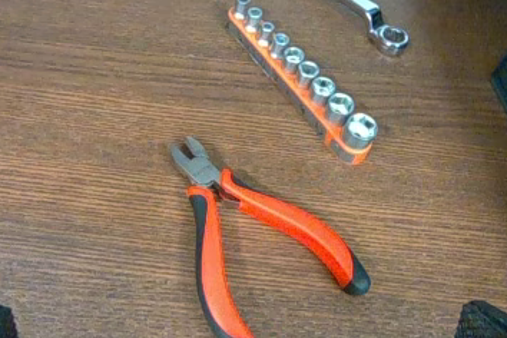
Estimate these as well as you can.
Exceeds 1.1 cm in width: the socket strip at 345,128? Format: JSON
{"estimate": true}
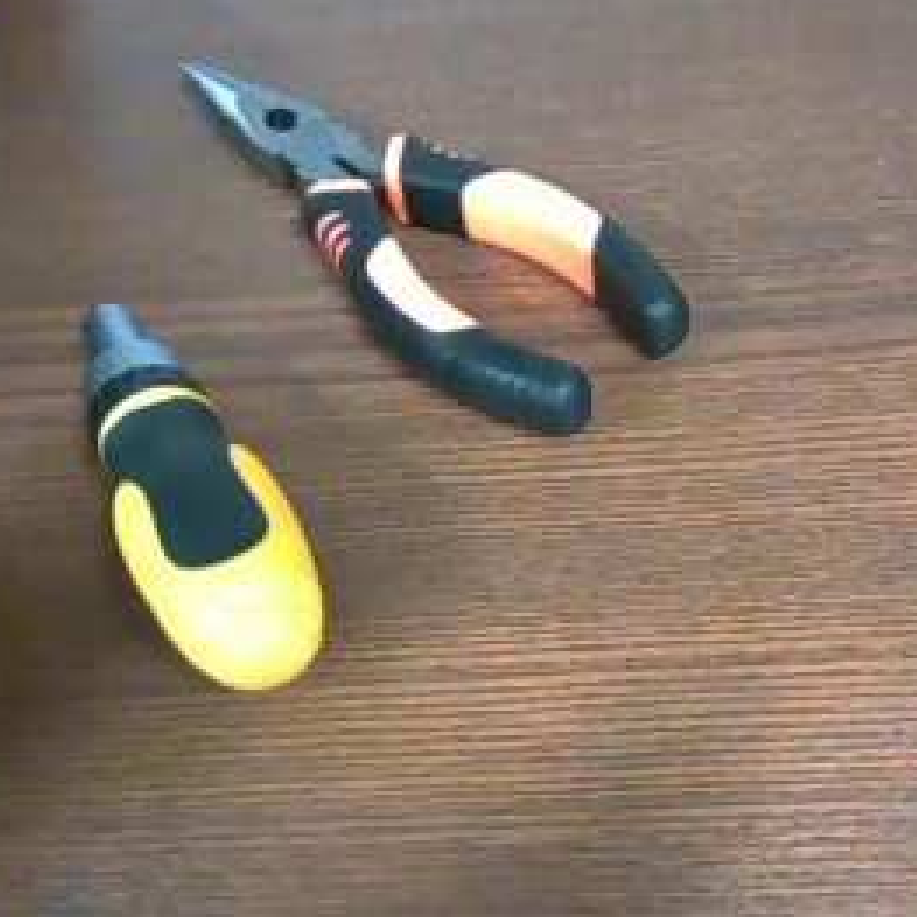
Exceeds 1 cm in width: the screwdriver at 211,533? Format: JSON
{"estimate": true}
